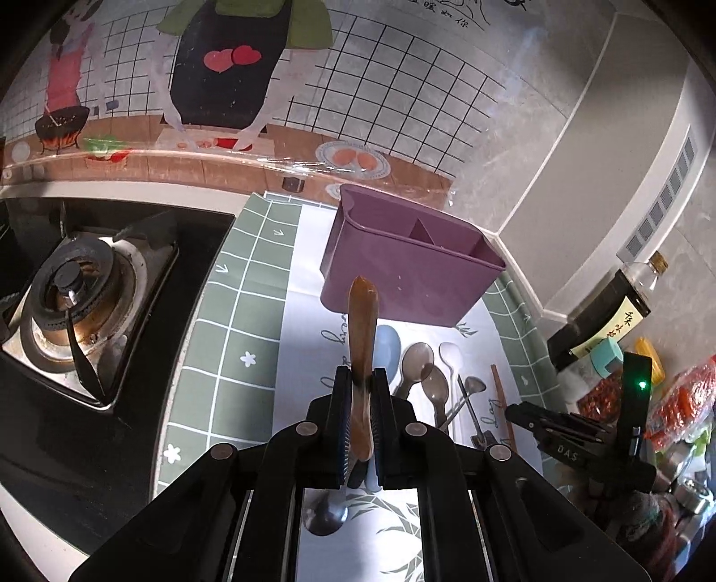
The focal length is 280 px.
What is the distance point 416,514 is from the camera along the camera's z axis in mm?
174

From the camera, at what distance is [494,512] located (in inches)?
1.85

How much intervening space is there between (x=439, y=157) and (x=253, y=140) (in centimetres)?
28.6

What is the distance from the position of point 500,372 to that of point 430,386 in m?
0.124

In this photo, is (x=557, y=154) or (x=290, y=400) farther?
(x=557, y=154)

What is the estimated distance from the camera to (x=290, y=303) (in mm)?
277

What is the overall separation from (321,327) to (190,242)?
0.188m

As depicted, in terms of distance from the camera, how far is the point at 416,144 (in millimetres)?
361

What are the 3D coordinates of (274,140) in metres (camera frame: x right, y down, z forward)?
(-0.124, -0.237, 0.339)

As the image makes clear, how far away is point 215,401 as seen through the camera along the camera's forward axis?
0.183 meters

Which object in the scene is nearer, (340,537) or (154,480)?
(154,480)

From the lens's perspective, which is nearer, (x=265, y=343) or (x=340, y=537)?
(x=340, y=537)

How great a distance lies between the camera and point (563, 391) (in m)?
0.326

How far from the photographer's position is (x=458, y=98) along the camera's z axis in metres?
0.301

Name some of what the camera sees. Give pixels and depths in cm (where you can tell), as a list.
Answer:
- wooden spoon (361,326)
- purple utensil holder (407,278): 26.3 cm
- gas burner (75,295)
- green checked mat (233,340): 22.3 cm
- dark sauce bottle (603,313)

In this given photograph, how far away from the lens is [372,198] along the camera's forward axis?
277 mm

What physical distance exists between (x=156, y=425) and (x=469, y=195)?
52.5cm

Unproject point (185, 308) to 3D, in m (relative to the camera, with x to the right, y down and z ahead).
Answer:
(-0.164, 0.005, 0.222)
